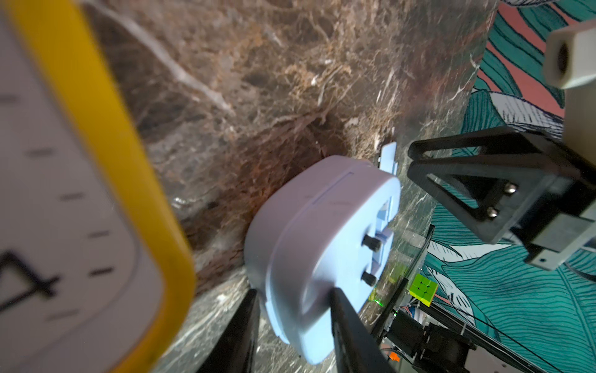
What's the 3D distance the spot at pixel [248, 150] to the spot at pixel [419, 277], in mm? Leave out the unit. 747
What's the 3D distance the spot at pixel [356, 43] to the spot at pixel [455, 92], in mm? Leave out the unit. 301
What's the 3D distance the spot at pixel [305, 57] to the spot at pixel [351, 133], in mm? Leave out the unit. 62
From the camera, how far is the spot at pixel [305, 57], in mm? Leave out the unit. 95
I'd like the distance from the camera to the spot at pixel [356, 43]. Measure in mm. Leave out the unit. 117
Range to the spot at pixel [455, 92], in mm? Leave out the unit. 321
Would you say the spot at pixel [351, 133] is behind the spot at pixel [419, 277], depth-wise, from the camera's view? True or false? false
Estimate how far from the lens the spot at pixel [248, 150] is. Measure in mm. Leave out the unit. 88
